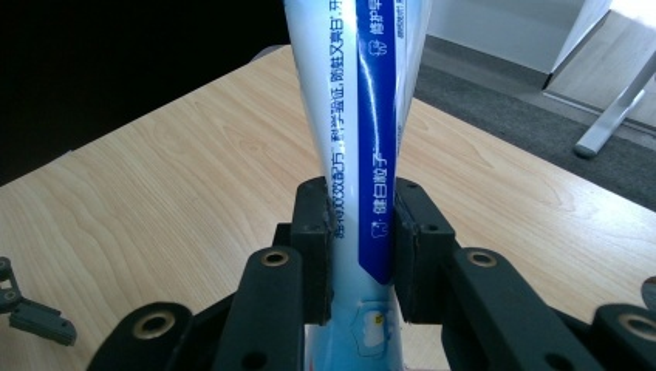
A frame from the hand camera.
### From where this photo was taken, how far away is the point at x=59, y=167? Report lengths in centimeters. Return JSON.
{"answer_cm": 39}

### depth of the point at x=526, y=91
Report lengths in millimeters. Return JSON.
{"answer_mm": 1385}

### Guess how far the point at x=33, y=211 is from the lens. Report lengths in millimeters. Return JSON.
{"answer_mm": 354}

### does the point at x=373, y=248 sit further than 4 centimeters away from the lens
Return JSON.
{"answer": true}

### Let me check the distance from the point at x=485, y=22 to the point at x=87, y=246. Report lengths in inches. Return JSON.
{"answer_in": 63}

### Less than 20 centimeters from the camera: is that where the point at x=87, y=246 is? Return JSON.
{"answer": false}

